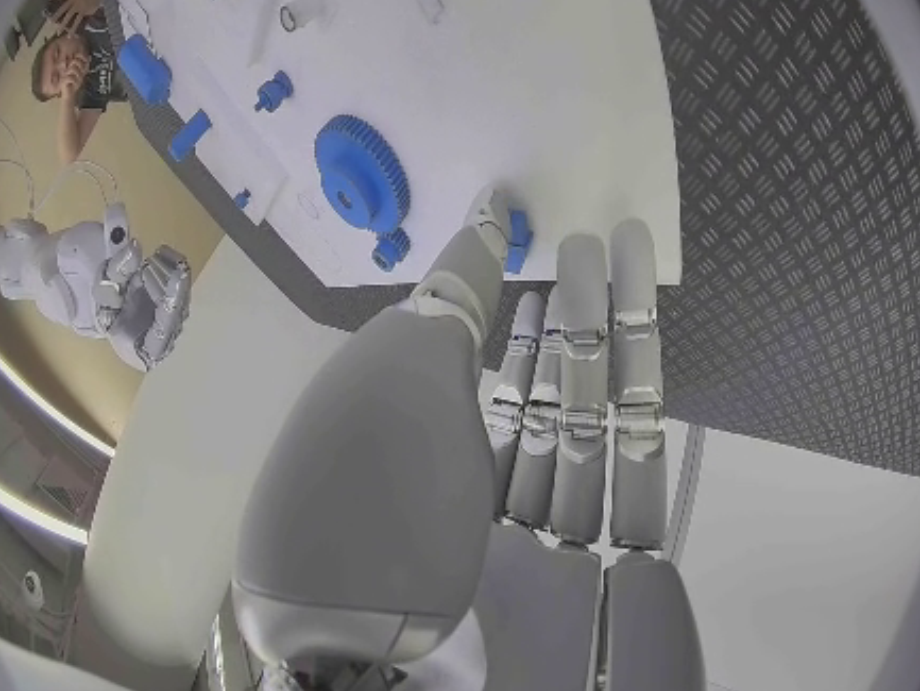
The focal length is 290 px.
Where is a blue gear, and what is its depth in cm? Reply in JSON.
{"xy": [360, 169], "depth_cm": 12.6}
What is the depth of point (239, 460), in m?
1.080
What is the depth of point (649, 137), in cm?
6.8
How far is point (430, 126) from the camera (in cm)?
10.8
